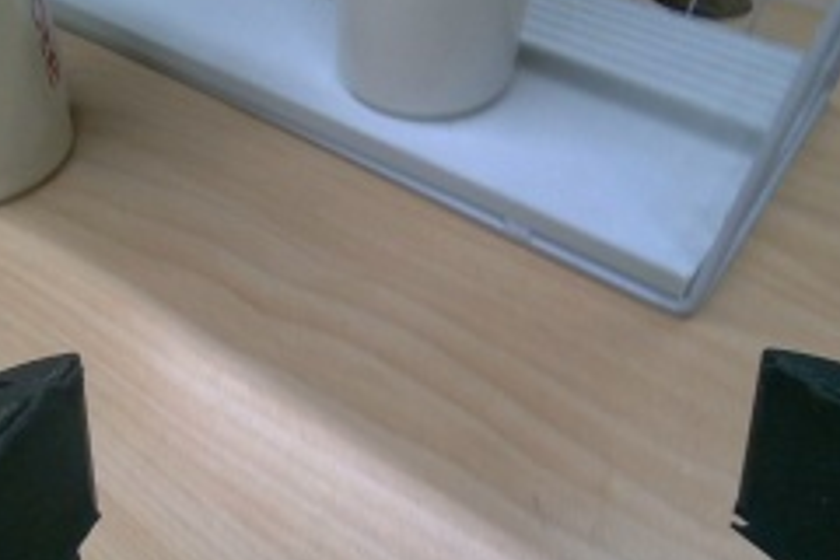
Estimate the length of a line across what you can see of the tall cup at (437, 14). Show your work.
Real span: about 6.1 cm
Opposite edges: (337, 14), (523, 14)
Apparent span = 523 - 337 = 186 px
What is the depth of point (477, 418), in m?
0.20
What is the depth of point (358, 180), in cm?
26.9
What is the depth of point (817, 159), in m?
0.28
